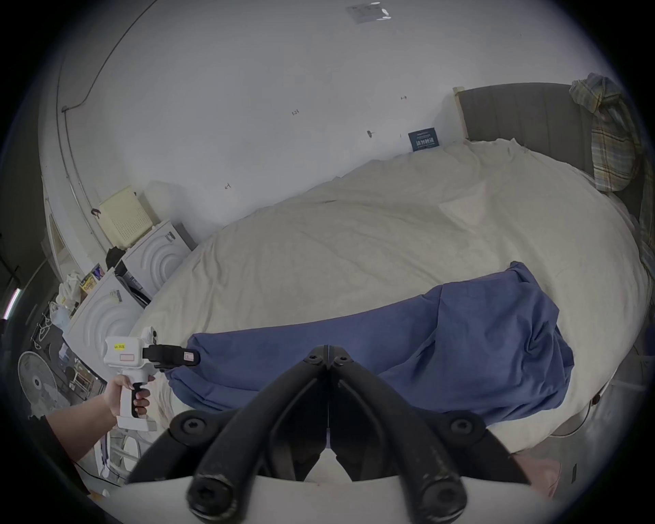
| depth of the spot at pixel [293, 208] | 33 inches. |
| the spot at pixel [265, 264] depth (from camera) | 20 inches. |
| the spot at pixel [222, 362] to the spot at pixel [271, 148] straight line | 45 inches. |
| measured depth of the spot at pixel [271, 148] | 40 inches. |
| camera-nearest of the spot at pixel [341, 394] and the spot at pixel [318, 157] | The spot at pixel [341, 394]. |
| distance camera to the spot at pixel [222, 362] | 11 inches. |
